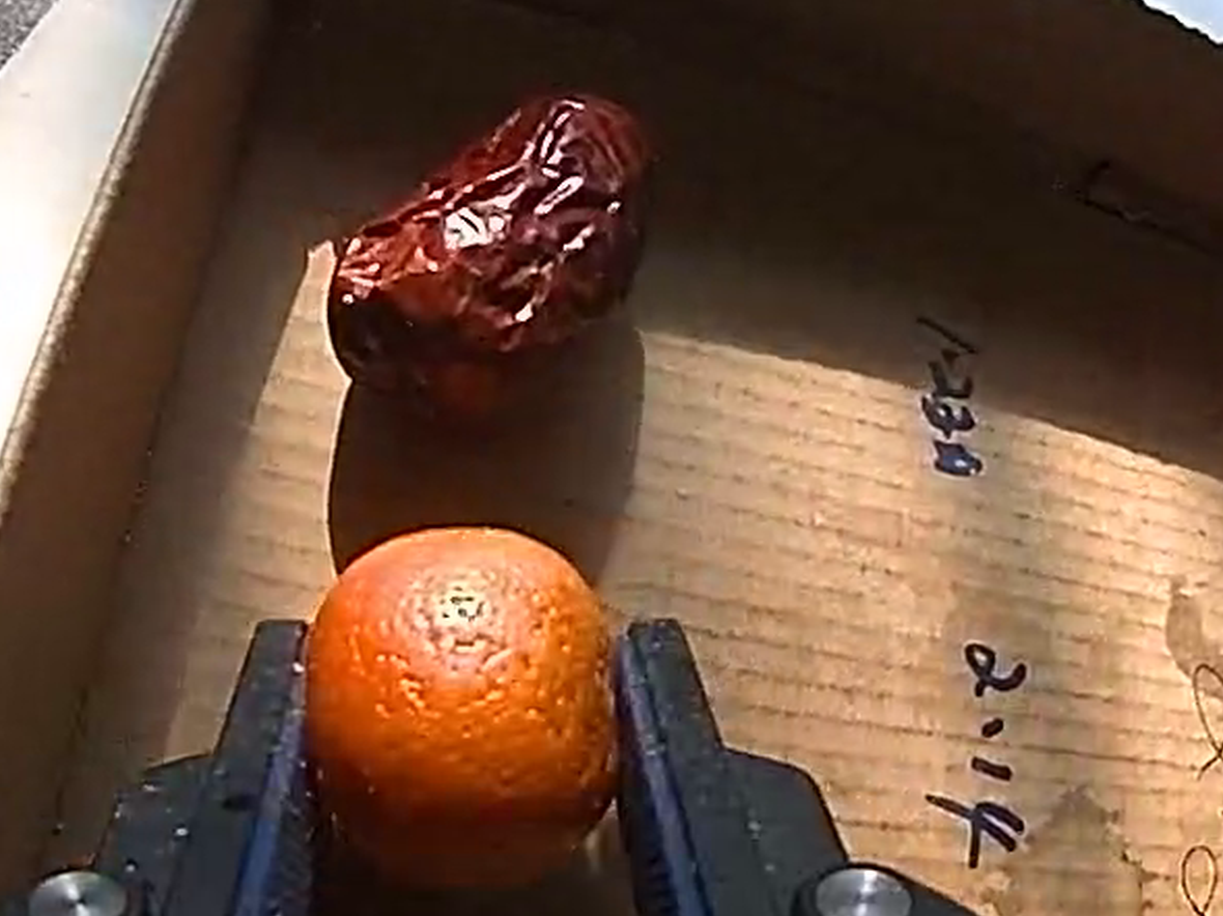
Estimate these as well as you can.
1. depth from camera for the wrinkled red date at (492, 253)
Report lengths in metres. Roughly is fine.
0.13 m.
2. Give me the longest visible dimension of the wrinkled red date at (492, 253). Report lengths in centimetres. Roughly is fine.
4 cm.
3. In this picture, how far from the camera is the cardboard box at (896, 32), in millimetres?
163 mm.
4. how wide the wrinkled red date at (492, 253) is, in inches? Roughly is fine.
1 in.
